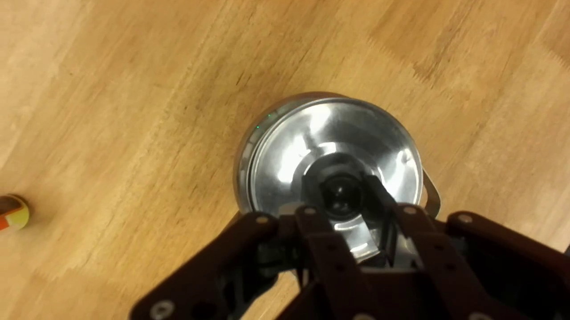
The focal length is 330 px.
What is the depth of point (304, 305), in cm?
8.3
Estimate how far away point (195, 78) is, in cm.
25.1
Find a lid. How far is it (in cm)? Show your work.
Pixel: (333, 125)
Opposite edges: (250, 160), (415, 147)
Span in pixels = √((415 - 250)² + (160 - 147)²) = 166 px
True span ≈ 9.2 cm
Depth = focal length × true span / span in pixels = 330 × 9.2 / 166 = 18.3 cm
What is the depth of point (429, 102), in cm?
27.4
